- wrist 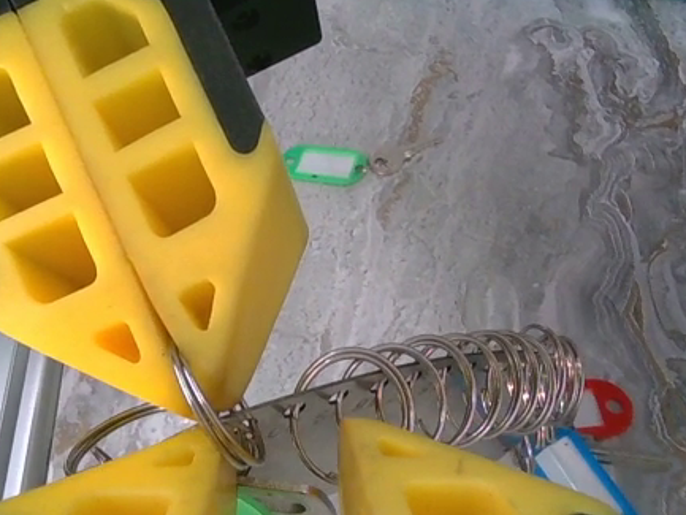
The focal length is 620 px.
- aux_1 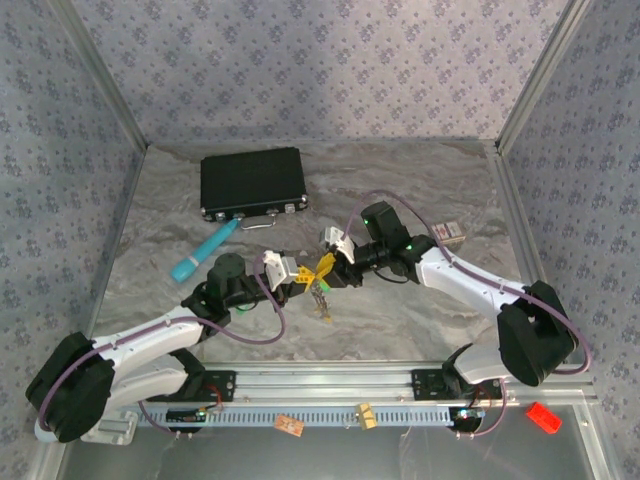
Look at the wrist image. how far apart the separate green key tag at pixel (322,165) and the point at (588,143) 5.2in
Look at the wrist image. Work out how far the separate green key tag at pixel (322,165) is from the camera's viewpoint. 13.0in
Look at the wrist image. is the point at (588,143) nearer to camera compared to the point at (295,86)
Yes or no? Yes
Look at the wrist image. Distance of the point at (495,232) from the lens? 11.6in
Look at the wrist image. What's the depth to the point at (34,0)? 3.2in
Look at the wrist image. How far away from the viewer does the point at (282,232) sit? 3.6in
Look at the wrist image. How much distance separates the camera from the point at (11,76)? 3.2in
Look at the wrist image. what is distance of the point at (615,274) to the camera 10.8in
